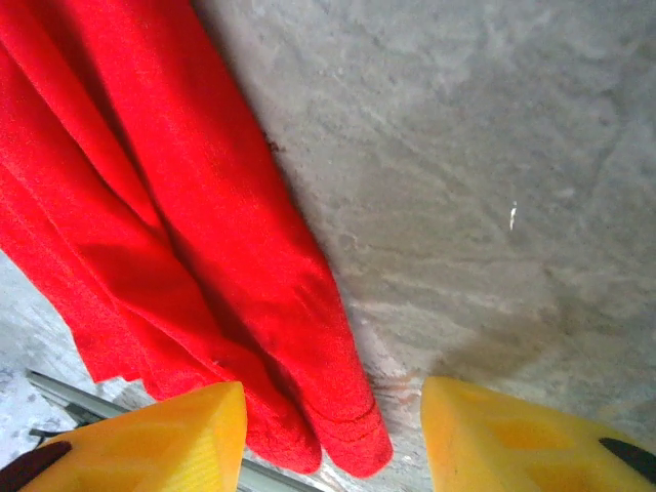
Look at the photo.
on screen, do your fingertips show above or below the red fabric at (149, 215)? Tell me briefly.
The fingertips appear below the red fabric at (149, 215) in the frame.
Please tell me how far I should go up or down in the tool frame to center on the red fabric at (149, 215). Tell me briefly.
Move 3.6 cm up.
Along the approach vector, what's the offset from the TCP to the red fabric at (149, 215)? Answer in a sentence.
The gripper's remaining advance to be level with the red fabric at (149, 215) is 2.6 cm.
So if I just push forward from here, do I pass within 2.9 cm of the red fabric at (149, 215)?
No
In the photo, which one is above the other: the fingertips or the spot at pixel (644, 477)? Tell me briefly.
In the photo, the fingertips are above the spot at pixel (644, 477).
